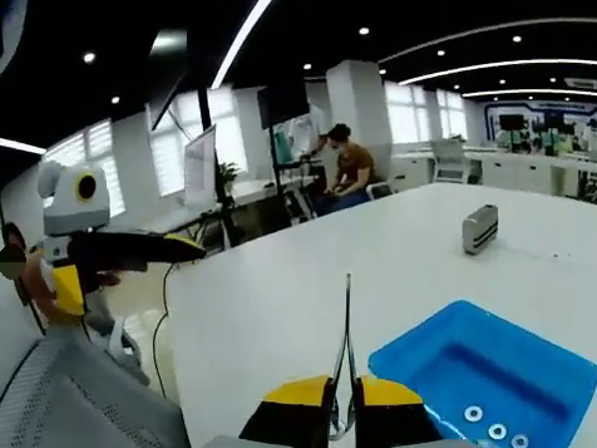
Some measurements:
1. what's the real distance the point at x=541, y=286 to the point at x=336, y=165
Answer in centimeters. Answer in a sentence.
The real-world distance between the point at x=541, y=286 and the point at x=336, y=165 is approximately 217.7 cm.
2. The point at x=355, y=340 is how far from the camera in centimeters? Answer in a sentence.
Measured from the camera, the point at x=355, y=340 is 27.8 cm away.
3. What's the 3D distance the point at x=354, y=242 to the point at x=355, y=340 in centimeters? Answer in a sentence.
The direct distance between the point at x=354, y=242 and the point at x=355, y=340 works out to 31.9 cm.
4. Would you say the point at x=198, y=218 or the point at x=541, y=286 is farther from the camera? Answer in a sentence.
Looking at the point at x=198, y=218 and the point at x=541, y=286, the one further back is the point at x=198, y=218.
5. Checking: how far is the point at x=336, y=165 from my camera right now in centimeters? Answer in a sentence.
Relative to the camera, the point at x=336, y=165 sits at a depth of 233.8 cm.
